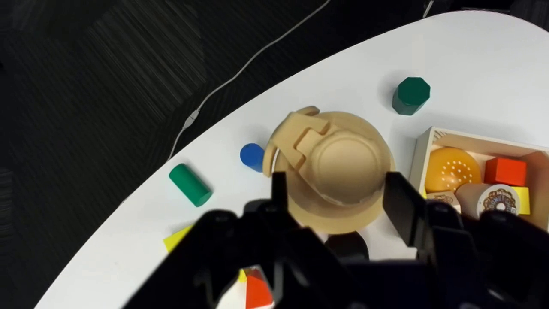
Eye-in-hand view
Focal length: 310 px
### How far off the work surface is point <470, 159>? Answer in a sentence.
Its height is 0.017 meters.

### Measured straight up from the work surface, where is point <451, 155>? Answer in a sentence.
It's 0.019 meters up.

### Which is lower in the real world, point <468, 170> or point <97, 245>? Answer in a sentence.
It's point <97, 245>.

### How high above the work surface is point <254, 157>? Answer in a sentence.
It's 0.054 meters up.

